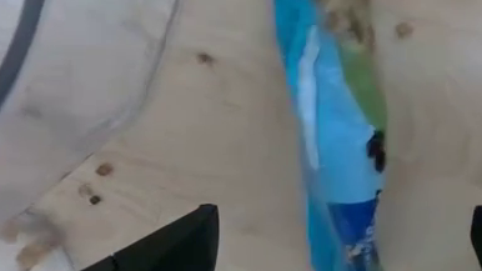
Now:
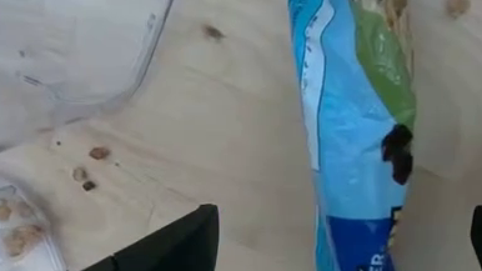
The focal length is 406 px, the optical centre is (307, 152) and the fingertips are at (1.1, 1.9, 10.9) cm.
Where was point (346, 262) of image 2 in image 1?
[347, 235]
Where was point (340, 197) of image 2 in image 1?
[337, 188]
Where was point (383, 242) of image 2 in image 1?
[371, 216]
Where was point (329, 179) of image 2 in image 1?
[328, 175]
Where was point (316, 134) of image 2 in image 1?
[314, 141]
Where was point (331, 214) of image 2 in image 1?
[331, 201]
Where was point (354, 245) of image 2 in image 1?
[350, 222]
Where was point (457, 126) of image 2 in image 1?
[412, 122]
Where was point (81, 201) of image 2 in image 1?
[88, 215]
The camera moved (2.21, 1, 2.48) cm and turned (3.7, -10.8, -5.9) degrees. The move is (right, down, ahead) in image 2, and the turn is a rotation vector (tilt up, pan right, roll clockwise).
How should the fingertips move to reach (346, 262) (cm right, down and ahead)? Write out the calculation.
In image 1: (347, 235)
Lens distortion: small
With the camera's turn undone = (347, 235) rotated by (-3.7, 10.8, 5.9) degrees = (417, 274)
Shift in x = 417 - 346 = 71 px
Pixels from centre = 417 - 307 = 110 px
Depth = (focal length · move right - pixels from centre · move ahead) / shift = (406 · 2.21 - 110 · 2.48) / 71 = (897.26 - 272.8) / 71 = 624.46 / 71 = 8.8 cm
Right of the camera = (x - centre x) · depth / focal length = (346 - 307) · 8.8 / 406 = 0.8 cm
Down from the camera = (y - centre y) · depth / focal length = (262 - 152) · 8.8 / 406 = 2.4 cm
From the fingertips = (right, down, depth) - fingertips = (0.8, 2.4, 8.8) - (1.1, 1.9, 10.9) = (-0.3, 0.5, -2.1) cm
Between the fingers? yes
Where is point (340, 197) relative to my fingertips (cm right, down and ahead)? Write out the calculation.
In image 1: (337, 188)
Lens distortion: small
With the camera's turn undone = (337, 188) rotated by (-3.7, 10.8, 5.9) degrees = (411, 223)
Shift in x = 411 - 340 = 71 px
Pixels from centre = 411 - 307 = 104 px
Depth = (focal length · move right - pixels from centre · move ahead) / shift = (406 · 2.21 - 104 · 2.48) / 71 = (897.26 - 257.92) / 71 = 639.34 / 71 = 9.0 cm
Right of the camera = (x - centre x) · depth / focal length = (340 - 307) · 9.0 / 406 = 0.7 cm
Down from the camera = (y - centre y) · depth / focal length = (197 - 152) · 9.0 / 406 = 1.0 cm
From the fingertips = (right, down, depth) - fingertips = (0.7, 1.0, 9.0) - (1.1, 1.9, 10.9) = (-0.4, -0.9, -1.9) cm
Between the fingers? maybe
